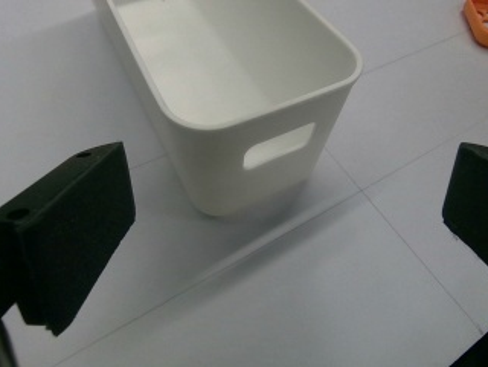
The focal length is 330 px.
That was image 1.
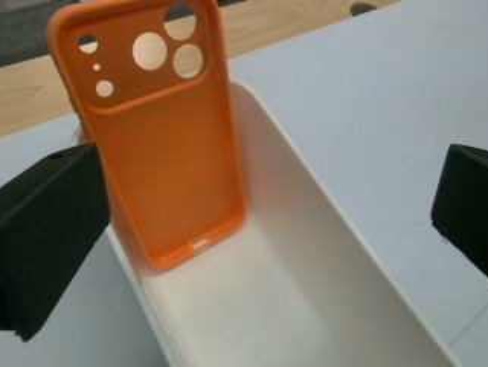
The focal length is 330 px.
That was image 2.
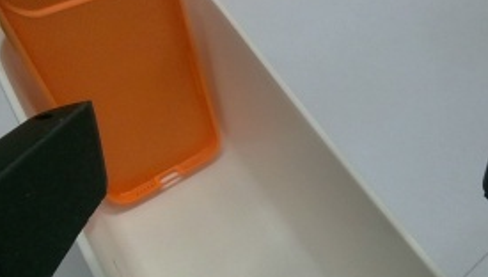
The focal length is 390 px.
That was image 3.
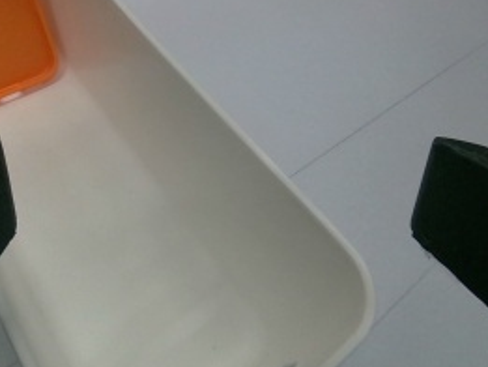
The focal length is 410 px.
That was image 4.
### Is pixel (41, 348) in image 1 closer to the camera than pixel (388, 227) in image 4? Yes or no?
yes

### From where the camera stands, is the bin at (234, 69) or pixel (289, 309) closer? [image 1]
pixel (289, 309)

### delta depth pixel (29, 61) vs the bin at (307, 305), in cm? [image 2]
9.9 cm

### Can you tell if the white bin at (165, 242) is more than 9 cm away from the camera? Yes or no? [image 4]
yes

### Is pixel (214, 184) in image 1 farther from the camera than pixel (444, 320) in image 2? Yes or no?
no

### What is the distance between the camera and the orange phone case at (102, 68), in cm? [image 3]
18.6 cm

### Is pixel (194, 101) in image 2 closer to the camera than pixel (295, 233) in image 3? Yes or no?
yes

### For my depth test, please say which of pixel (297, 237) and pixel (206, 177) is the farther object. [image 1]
pixel (297, 237)

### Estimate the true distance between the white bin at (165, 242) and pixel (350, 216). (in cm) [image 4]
11.4 cm

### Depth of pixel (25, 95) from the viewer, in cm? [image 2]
29.8 cm

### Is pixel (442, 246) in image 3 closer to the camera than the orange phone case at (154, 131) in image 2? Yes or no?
no

